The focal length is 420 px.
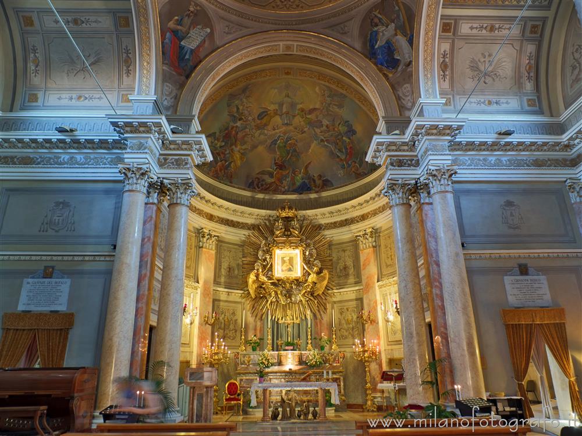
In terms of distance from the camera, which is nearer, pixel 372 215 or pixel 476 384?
pixel 476 384

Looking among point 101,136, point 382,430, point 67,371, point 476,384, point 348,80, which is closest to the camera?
point 382,430

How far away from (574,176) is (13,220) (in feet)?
48.7

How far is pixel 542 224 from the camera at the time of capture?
1102 cm

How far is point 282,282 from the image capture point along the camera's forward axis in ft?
53.5

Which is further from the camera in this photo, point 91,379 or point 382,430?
point 91,379

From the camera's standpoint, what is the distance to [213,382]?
860cm

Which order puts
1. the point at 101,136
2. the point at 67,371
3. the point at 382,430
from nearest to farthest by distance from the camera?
1. the point at 382,430
2. the point at 67,371
3. the point at 101,136

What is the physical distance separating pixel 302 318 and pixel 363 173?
6.34m

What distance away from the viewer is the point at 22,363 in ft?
31.2

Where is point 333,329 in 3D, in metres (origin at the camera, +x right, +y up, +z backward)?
(1.64, -4.29, -15.91)

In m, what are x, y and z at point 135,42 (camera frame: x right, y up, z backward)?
(-4.24, 4.78, -11.32)

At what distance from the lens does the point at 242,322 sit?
16.2 meters

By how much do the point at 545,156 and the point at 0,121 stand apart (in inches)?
585

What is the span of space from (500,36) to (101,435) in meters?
12.9

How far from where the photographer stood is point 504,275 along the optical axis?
1052 centimetres

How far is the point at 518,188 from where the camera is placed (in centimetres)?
1132

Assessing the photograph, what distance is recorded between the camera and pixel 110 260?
34.0 feet

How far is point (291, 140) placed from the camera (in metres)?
18.0

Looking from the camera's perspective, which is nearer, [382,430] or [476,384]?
[382,430]

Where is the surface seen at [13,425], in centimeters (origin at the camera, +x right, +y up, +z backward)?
(-415, -310, -621)

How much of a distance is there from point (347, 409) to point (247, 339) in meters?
4.46

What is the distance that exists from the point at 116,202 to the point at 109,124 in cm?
224
